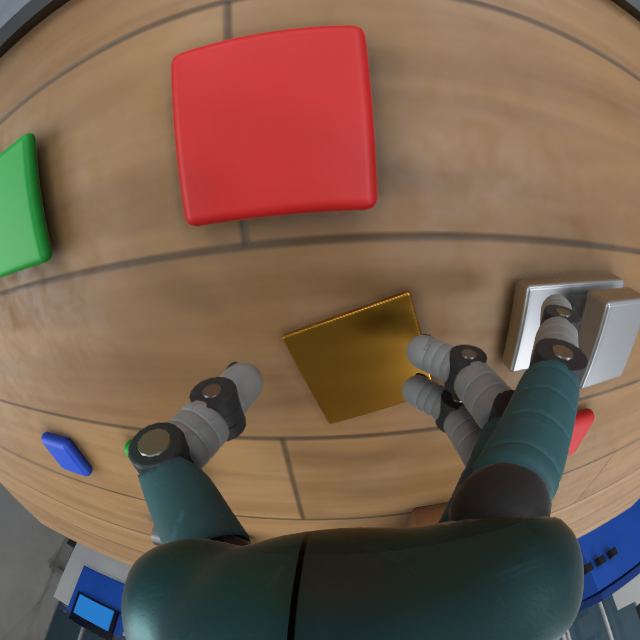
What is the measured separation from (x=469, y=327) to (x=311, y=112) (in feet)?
0.470

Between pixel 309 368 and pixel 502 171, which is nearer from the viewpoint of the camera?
pixel 502 171

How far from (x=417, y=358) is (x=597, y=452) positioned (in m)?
0.374

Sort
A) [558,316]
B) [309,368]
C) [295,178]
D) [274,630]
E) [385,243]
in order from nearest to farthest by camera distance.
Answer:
[274,630] < [558,316] < [295,178] < [385,243] < [309,368]

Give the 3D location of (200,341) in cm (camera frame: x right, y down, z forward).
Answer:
(-7.3, 1.3, 17.2)

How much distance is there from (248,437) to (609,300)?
254 millimetres

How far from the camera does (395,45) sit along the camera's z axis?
0.321ft

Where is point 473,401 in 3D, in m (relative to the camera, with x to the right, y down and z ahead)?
(0.055, 0.029, 0.094)

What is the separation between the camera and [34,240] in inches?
4.85

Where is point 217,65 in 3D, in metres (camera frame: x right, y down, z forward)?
(-0.044, -0.110, 0.091)

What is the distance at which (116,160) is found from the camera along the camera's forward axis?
12.3 centimetres

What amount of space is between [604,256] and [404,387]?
0.175 m

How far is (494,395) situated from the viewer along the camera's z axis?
0.087 m

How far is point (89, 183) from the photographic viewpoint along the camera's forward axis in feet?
0.417

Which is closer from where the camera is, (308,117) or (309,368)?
(308,117)

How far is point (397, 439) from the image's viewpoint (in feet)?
0.680

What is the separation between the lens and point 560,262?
5.63 inches

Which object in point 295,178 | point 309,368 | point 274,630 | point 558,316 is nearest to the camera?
point 274,630

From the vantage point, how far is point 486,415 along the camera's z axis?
86 mm

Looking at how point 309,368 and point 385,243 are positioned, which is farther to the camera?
point 309,368

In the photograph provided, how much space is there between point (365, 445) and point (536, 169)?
0.711 feet

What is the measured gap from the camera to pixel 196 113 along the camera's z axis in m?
0.101

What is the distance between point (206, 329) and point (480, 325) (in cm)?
16.5
